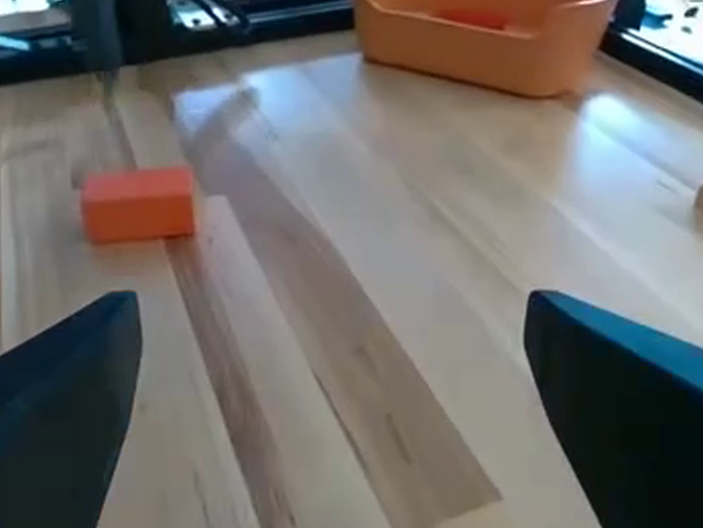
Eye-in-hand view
1. Which side of the fingers is the salmon-orange block at x=139, y=204 on, and how far over?
About 8.8 centimetres to the left.
2. how far forward must the claw go to be level with the salmon-orange block at x=139, y=204
Around 24.2 centimetres to go.
